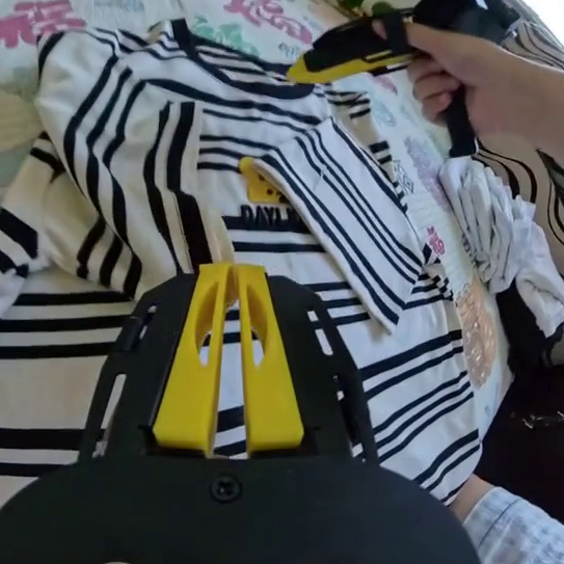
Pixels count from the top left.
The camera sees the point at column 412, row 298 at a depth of 40.1 centimetres.
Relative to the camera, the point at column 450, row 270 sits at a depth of 51.1 centimetres.
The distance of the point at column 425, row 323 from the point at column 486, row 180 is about 51.3 centimetres.
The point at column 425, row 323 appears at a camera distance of 40.3 centimetres.
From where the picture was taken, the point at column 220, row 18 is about 37.5 centimetres away.
